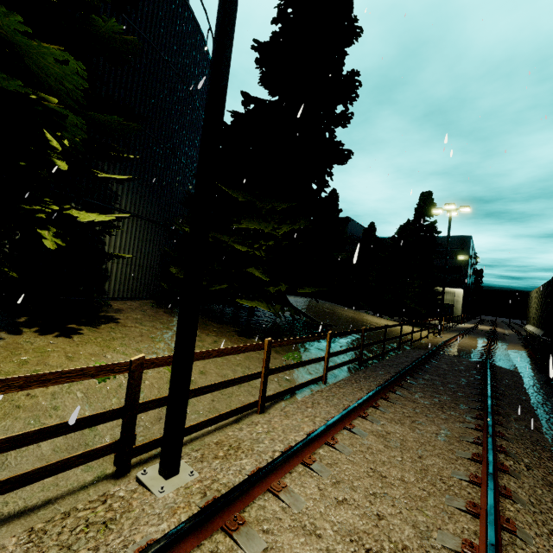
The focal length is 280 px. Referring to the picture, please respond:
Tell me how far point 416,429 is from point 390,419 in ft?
1.54

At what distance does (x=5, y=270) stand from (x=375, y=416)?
664 cm

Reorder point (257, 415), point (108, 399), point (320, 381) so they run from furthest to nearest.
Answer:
point (320, 381)
point (257, 415)
point (108, 399)

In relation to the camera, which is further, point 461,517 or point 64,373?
point 461,517

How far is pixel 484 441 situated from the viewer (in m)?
4.83

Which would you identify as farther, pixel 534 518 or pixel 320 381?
pixel 320 381

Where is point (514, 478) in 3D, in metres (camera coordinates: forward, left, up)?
(3.93, -3.38, -2.87)

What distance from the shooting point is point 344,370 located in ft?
28.4

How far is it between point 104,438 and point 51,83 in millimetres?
5686

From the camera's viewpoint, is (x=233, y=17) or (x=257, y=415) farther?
(x=257, y=415)

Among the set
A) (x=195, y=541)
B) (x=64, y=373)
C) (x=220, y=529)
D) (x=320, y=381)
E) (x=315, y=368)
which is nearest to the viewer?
(x=195, y=541)

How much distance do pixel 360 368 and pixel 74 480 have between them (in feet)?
26.7

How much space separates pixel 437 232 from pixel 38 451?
3450cm

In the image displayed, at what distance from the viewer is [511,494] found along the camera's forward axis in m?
3.51

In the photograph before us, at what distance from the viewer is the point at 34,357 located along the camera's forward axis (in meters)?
4.66

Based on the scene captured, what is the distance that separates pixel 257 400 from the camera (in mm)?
5305

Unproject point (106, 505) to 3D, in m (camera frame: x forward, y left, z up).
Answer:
(2.80, 1.72, -2.32)

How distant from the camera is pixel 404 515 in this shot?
303 cm

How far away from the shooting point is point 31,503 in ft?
9.23

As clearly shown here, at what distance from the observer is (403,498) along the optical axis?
3.28 m

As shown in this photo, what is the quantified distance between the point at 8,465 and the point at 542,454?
7991mm

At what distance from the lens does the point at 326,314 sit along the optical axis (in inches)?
741

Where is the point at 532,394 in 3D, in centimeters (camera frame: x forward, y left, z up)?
(859, -796, -367)
